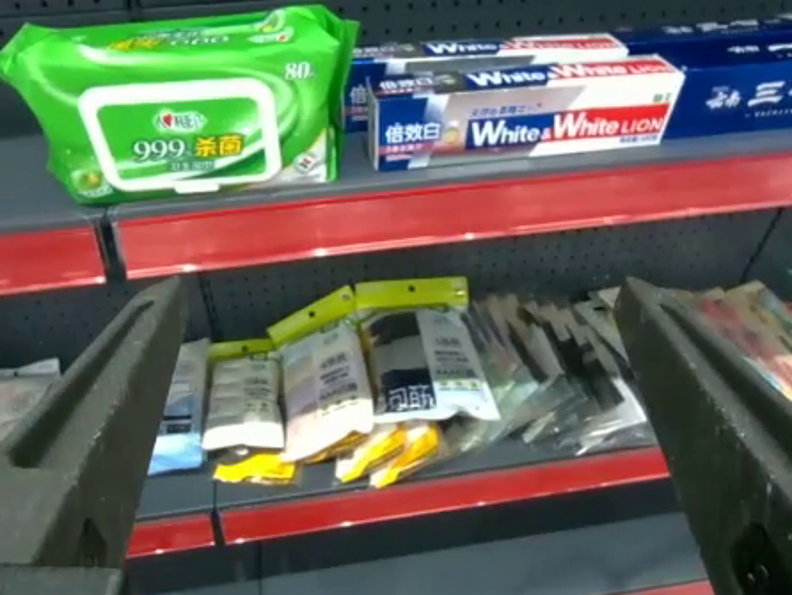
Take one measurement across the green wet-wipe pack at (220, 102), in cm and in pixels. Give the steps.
Actual size ≈ 18.8 cm
Opposite edges: (36, 116), (343, 94)
Size in the image = √((343 − 36)² + (116 − 94)²) = 308 px
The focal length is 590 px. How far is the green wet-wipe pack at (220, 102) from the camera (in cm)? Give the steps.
Depth = focal length × actual size ÷ size in the image = 590 × 18.8 ÷ 308 = 36.0 cm
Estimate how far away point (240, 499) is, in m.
0.693
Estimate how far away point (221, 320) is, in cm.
84.3
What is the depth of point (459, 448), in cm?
68.1
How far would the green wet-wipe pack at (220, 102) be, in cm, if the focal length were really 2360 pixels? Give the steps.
Depth = focal length × actual size ÷ size in the image = 2360 × 18.8 ÷ 308 = 144.1 cm
